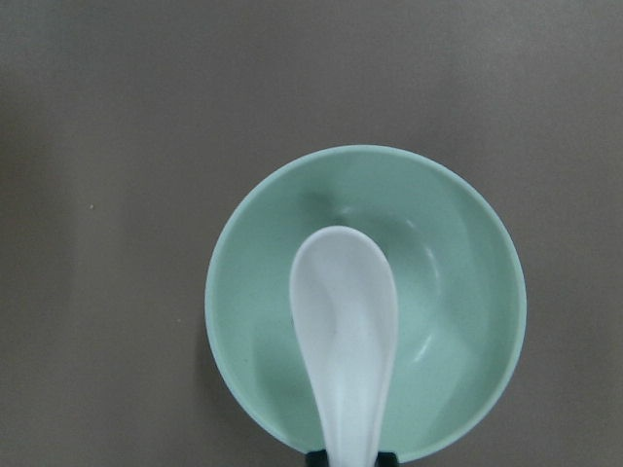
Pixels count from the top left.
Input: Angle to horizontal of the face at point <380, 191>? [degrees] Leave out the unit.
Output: 64
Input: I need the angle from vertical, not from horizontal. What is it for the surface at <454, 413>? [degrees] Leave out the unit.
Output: 12
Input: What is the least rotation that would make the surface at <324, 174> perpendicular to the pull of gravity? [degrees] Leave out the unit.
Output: 68
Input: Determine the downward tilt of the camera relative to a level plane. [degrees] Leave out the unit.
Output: 83
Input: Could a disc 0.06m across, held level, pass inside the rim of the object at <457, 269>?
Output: yes
